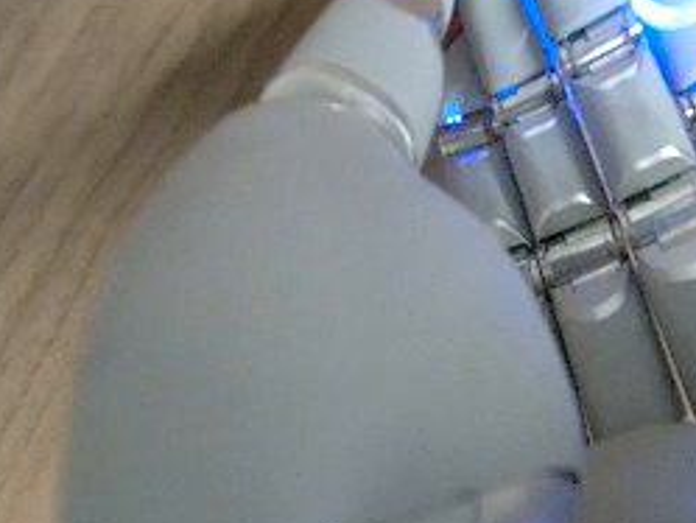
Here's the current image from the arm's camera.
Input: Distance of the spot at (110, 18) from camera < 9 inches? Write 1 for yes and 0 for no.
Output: 1
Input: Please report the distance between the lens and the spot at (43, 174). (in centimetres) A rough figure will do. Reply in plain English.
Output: The z-distance from the camera to the spot at (43, 174) is 12 centimetres.
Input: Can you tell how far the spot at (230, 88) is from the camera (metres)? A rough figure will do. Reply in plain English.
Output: The distance from the camera to the spot at (230, 88) is 0.12 metres.
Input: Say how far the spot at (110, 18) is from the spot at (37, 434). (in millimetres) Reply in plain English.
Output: A straight line from the spot at (110, 18) to the spot at (37, 434) would be 87 millimetres long.
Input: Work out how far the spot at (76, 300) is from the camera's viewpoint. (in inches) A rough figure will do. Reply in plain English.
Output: The spot at (76, 300) has a depth from the camera of 5 inches.
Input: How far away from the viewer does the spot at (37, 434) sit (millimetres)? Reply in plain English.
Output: Looking through the camera, the spot at (37, 434) is about 150 millimetres away.
